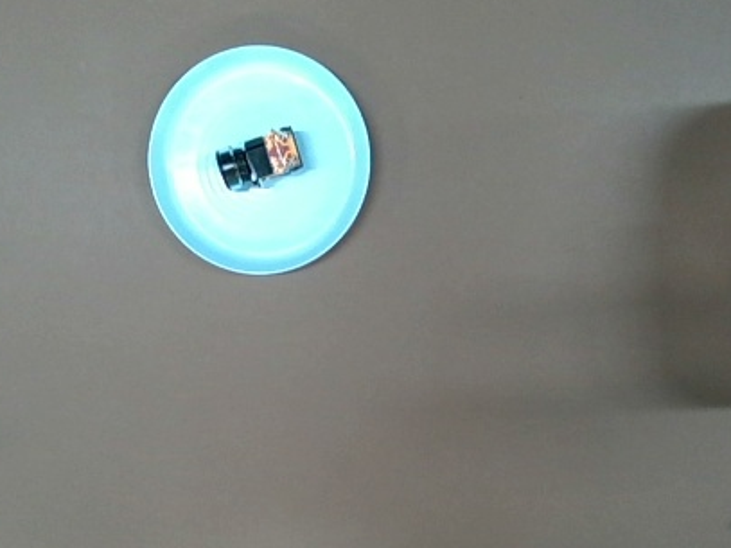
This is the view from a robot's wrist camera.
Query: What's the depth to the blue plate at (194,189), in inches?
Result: 23.3 in.
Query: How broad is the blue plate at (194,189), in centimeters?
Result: 18.6 cm.
